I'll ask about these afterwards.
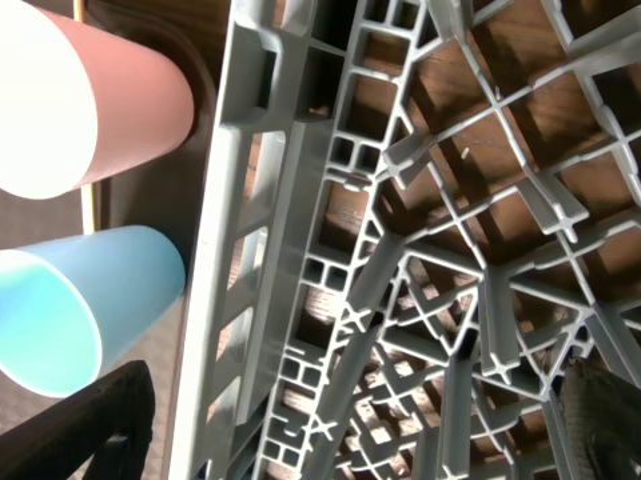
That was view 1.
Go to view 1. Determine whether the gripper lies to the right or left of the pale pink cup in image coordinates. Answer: right
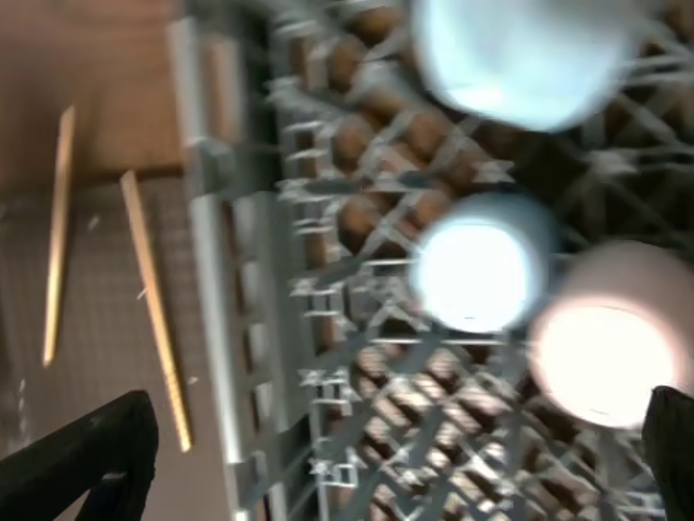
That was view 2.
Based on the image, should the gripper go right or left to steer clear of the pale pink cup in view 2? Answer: left
